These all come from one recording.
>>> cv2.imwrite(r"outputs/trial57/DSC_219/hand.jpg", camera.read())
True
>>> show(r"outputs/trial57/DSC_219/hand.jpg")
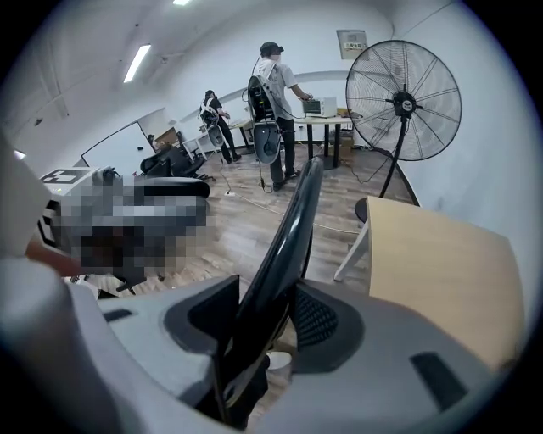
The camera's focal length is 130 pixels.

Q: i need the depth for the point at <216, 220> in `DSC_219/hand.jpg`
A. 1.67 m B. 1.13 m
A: A. 1.67 m
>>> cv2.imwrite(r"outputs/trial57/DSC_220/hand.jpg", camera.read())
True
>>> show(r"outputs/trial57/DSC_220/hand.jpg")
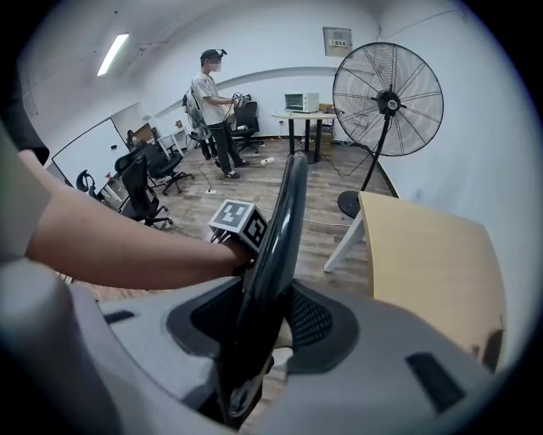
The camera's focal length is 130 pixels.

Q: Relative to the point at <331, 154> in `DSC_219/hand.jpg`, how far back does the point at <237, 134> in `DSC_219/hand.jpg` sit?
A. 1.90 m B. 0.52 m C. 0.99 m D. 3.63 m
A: C. 0.99 m
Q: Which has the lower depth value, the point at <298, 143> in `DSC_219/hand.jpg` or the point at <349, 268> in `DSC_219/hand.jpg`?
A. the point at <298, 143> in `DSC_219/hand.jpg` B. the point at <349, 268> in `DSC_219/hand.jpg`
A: B. the point at <349, 268> in `DSC_219/hand.jpg`
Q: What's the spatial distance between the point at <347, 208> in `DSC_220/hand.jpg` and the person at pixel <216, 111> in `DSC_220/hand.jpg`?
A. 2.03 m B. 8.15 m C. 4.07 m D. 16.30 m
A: A. 2.03 m
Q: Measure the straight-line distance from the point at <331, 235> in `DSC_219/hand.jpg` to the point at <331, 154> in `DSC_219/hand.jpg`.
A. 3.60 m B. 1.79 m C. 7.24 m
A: B. 1.79 m
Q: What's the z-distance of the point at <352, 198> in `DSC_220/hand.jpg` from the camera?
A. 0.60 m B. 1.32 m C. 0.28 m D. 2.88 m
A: B. 1.32 m
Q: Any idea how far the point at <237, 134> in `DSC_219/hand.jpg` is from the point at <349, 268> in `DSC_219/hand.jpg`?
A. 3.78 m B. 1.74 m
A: A. 3.78 m
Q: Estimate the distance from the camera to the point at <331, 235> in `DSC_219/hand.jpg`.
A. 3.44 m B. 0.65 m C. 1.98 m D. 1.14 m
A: D. 1.14 m
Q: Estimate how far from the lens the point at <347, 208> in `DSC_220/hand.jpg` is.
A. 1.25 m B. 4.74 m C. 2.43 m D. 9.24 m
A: A. 1.25 m
